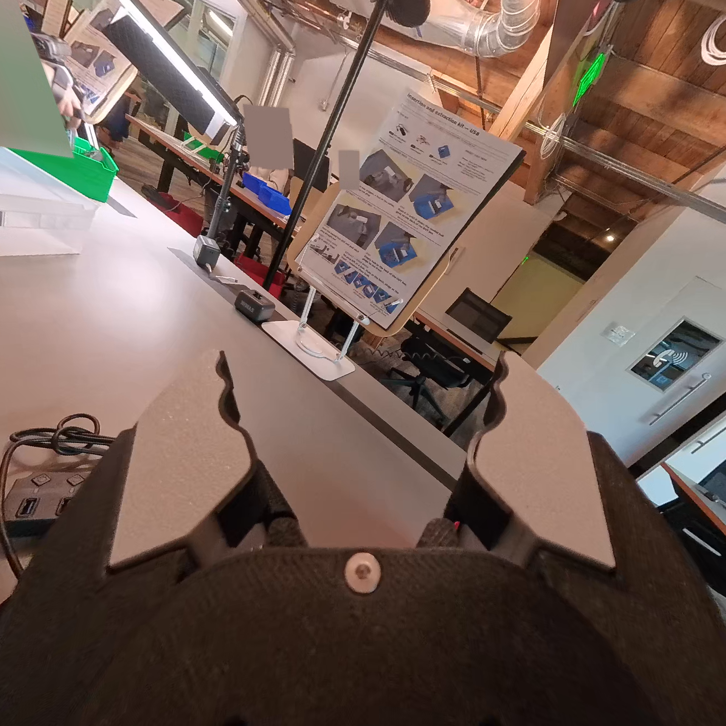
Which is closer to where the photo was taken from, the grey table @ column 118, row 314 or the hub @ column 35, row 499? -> the hub
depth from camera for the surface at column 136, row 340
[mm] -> 477mm
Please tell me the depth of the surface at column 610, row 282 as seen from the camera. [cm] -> 402.9cm
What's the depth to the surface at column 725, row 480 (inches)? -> 80.2in
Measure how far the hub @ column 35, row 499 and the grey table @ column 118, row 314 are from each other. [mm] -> 350mm
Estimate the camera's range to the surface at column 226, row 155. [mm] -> 2588mm
